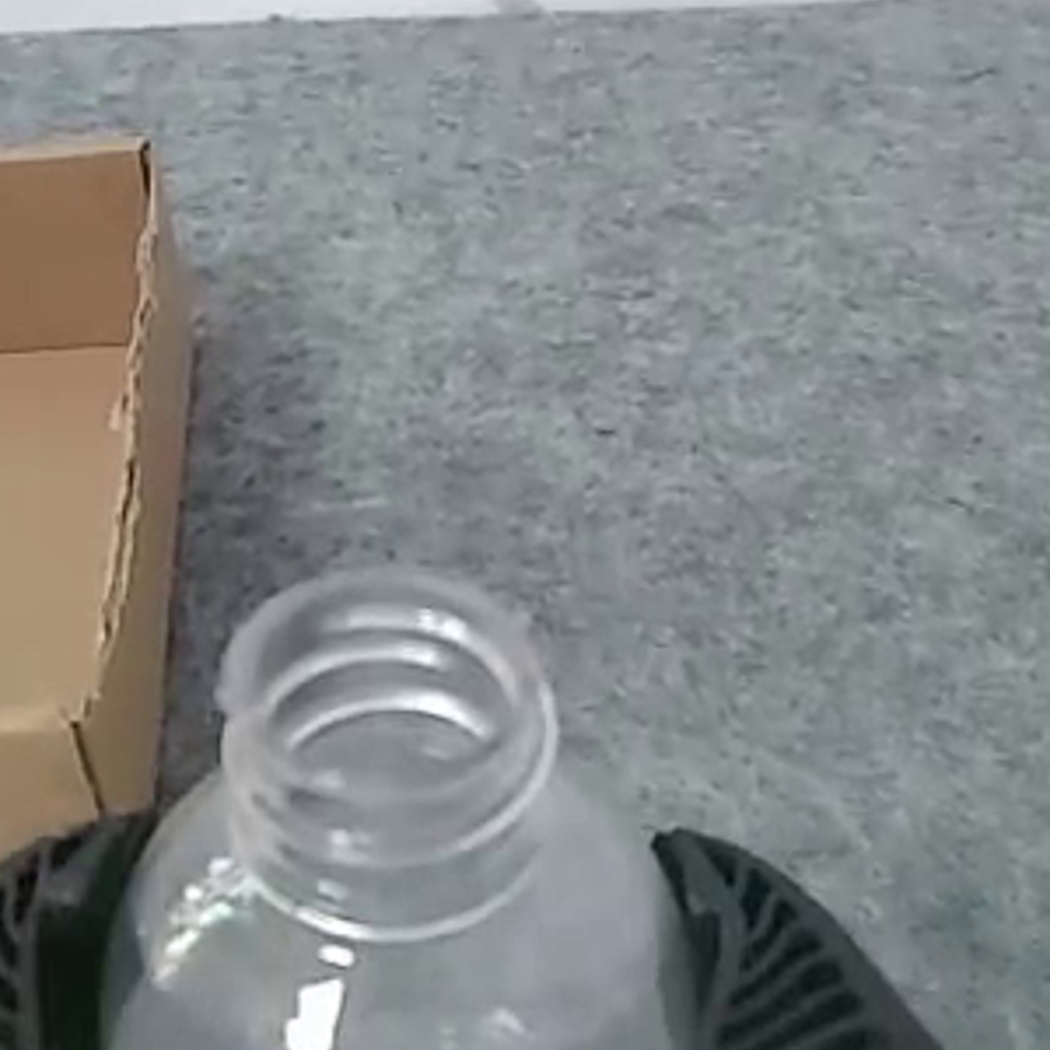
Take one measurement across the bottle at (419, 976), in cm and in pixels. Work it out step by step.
True size ≈ 4.1 cm
Edges: (106, 976), (684, 976)
Apparent size = 684 − 106 = 578 px
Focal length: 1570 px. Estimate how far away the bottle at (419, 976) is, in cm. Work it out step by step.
Distance = focal length × true size ÷ apparent size = 1570 × 4.1 ÷ 578 = 11.1 cm
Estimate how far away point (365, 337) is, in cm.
37.3
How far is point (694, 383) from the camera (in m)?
0.35
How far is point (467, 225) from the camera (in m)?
0.40
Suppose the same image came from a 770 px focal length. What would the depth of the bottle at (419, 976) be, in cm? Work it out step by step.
Distance = focal length × true size ÷ apparent size = 770 × 4.1 ÷ 578 = 5.5 cm
